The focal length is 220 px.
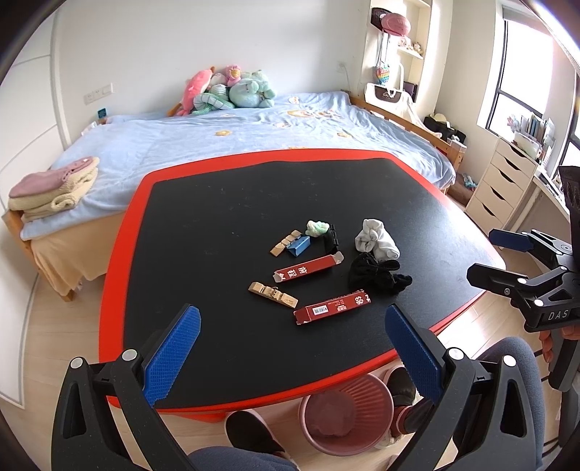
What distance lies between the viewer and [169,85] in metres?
1.042

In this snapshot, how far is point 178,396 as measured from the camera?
0.536 feet

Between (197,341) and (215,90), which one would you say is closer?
(197,341)

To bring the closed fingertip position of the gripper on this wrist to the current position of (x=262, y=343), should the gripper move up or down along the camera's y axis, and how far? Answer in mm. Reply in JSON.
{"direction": "down", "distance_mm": 68}

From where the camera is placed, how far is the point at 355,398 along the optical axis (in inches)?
19.98

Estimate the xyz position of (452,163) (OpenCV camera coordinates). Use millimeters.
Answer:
(746, -385, 793)

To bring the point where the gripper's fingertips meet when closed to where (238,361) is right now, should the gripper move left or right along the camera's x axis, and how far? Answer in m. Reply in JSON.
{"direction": "left", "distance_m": 0.054}

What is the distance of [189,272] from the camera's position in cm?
27.0

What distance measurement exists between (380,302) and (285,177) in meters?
0.311

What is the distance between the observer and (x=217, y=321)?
22.8cm

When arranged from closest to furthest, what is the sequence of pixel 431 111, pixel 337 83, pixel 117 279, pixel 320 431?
pixel 117 279 → pixel 320 431 → pixel 337 83 → pixel 431 111

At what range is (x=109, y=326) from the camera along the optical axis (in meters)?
0.197

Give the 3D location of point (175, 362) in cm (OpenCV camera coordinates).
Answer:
(-5.3, 5.3, 8.1)

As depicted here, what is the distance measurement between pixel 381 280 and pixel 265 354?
16.2 centimetres

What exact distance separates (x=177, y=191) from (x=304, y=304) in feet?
1.097

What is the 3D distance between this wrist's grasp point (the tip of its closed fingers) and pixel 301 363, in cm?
11.2

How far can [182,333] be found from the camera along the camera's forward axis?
0.303 ft

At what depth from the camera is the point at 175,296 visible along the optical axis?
0.243 metres

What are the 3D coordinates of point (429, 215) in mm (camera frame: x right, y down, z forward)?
(285, -63, 402)

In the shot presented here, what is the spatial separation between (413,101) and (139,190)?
2131mm

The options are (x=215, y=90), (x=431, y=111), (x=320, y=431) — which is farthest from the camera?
(x=431, y=111)

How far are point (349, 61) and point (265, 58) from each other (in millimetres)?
653

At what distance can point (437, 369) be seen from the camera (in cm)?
6.0

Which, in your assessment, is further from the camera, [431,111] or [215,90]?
[431,111]

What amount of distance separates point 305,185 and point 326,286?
0.758ft

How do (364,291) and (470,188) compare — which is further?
(470,188)

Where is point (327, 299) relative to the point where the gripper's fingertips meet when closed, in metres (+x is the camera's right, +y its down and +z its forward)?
(0.042, 0.029, 0.130)
